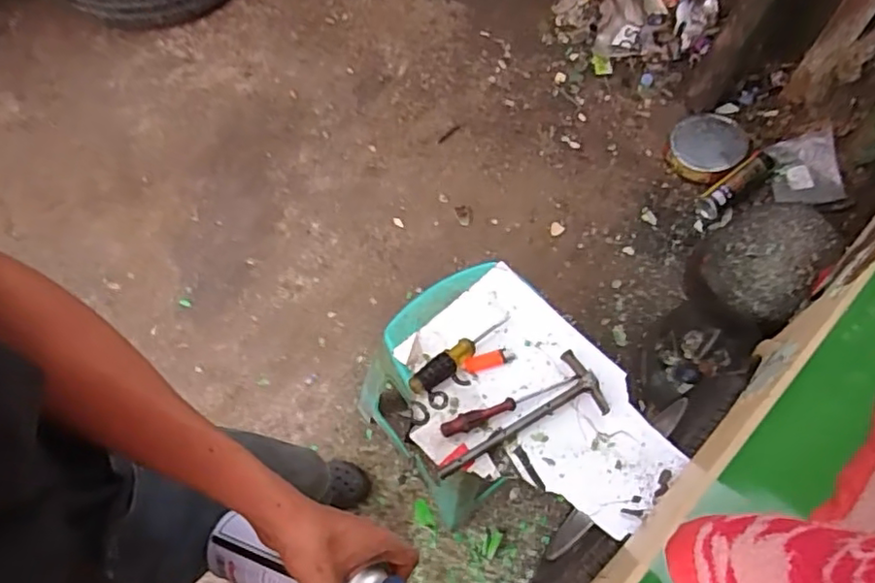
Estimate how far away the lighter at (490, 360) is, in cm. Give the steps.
Edges: (461, 369), (509, 353)
Real size parallel to the image plane ≈ 7.2 cm
Apparent size = √((509 - 461)² + (369 - 353)²) = 51 px
Focal length ≈ 630 px
Depth = focal length · real size / apparent size = 630 · 7.2 / 51 = 88.9 cm
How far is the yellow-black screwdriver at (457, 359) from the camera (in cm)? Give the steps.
Edges: (410, 388), (507, 320)
Real size parallel to the image plane ≈ 16.6 cm
Apparent size = √((507 - 410)² + (388 - 320)²) = 118 px
Depth = focal length · real size / apparent size = 630 · 16.6 / 118 = 88.6 cm
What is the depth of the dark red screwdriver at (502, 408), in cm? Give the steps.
Edges: (440, 428), (572, 383)
Real size parallel to the image plane ≈ 19.3 cm
Apparent size = √((572 - 440)² + (428 - 383)²) = 139 px
Depth = focal length · real size / apparent size = 630 · 19.3 / 139 = 87.5 cm
